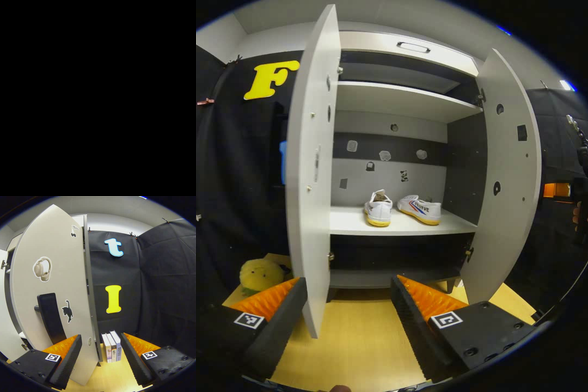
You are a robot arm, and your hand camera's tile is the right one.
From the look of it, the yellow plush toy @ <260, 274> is four hundred six millimetres from the camera.
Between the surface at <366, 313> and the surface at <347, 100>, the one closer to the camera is the surface at <366, 313>.
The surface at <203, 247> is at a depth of four hundred fifty-three millimetres.
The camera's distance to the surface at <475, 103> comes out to four hundred eighty-seven millimetres.
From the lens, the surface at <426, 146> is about seven hundred twenty-six millimetres away.
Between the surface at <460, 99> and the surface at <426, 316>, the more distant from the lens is the surface at <460, 99>.
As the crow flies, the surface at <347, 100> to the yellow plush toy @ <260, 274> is seven hundred fifty-seven millimetres.
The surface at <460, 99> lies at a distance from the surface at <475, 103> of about one hundred twelve millimetres.
